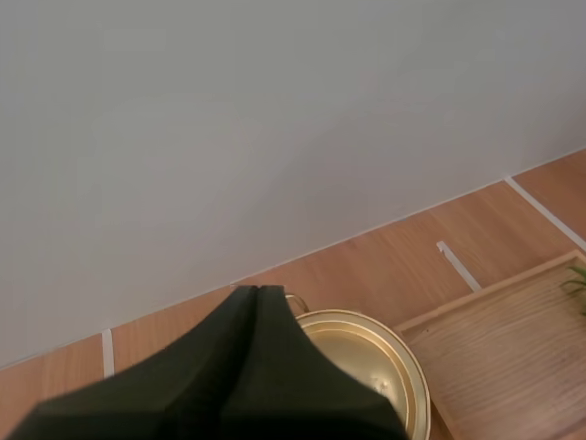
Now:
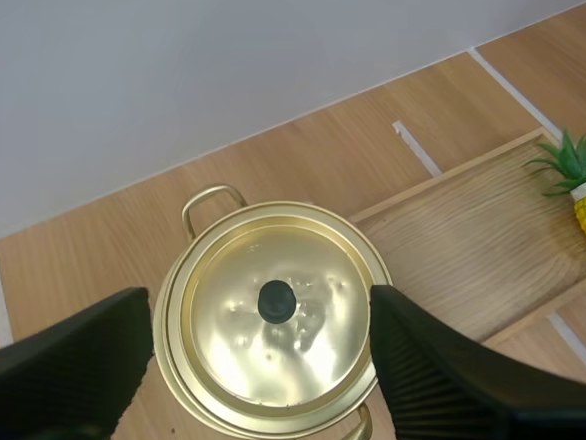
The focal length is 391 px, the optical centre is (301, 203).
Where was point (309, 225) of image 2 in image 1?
[359, 331]
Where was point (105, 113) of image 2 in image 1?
[208, 235]
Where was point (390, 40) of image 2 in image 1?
[431, 176]
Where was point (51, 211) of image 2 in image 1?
[156, 306]
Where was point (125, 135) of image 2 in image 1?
[219, 250]
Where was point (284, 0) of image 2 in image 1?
[342, 157]
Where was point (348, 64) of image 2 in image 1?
[396, 195]
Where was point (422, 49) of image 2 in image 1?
[461, 181]
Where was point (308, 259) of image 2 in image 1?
[357, 360]
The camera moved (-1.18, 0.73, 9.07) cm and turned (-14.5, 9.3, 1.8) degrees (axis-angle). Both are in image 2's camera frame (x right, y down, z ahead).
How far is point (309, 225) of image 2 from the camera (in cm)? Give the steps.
Match in image 1: (359, 331)
Lens distortion: small
With the camera's turn undone = (359, 331) rotated by (14.5, -9.3, -1.8) degrees = (296, 226)
Shift in x = 296 − 309 = -13 px
Pixels from centre = 296 − 301 = -5 px
Depth = (focal length × move right − pixels from centre × move ahead) / shift = (391 × (-1.18) − (-5) × 9.07) / (-13) = (-461.38 − (-45.35)) / (-13) = -416.03 / (-13) = 32.0 cm
